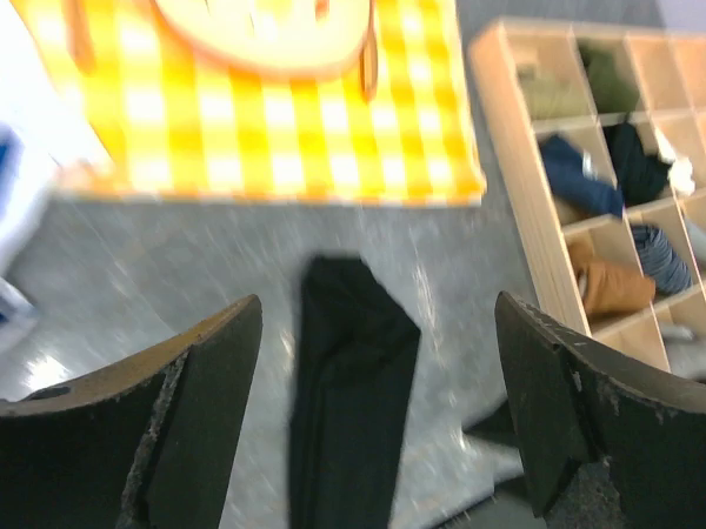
do i go right to grab the black fabric near (357,337)?
Answer: No
How far forward until the jaws are level with the black fabric near (357,337)? No need to be exact.
Answer: 0.10 m
